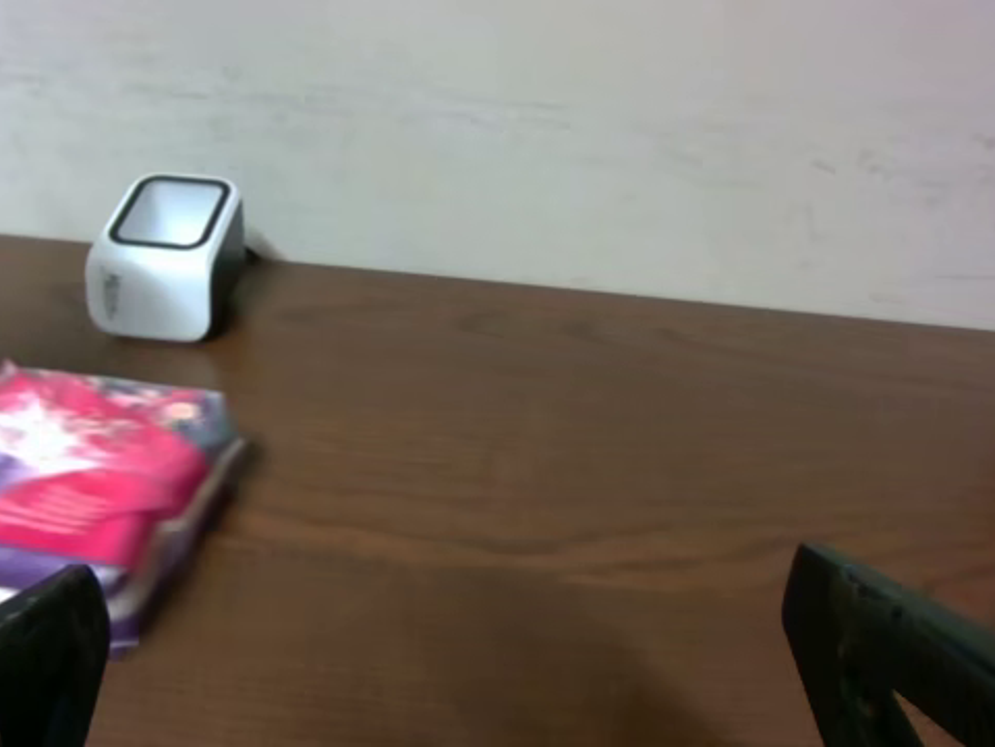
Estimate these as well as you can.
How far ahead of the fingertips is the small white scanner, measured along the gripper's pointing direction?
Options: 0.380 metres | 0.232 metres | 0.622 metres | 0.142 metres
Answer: 0.380 metres
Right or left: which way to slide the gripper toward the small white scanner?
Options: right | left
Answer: left
